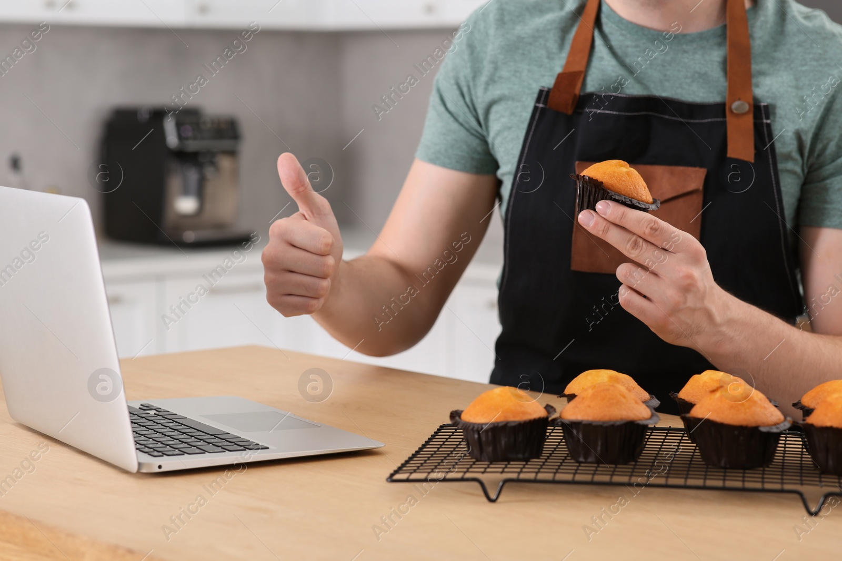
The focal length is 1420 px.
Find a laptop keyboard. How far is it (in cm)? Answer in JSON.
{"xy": [181, 435], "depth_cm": 111.9}
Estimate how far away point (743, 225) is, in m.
1.441
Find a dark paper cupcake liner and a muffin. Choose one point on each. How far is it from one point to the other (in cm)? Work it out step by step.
Dark paper cupcake liner: pixel (734, 442), depth ≈ 101.5 cm
Muffin: pixel (736, 427), depth ≈ 101.1 cm
Difference in the image plane ≈ 1.1 cm
Depth difference = 101.5 − 101.1 = 0.4 cm
Total distance = √(difference in the image plane² + depth difference²) = √(1.1² + 0.4²) = 1.2 cm
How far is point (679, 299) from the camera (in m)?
1.238
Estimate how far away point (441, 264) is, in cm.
157.5
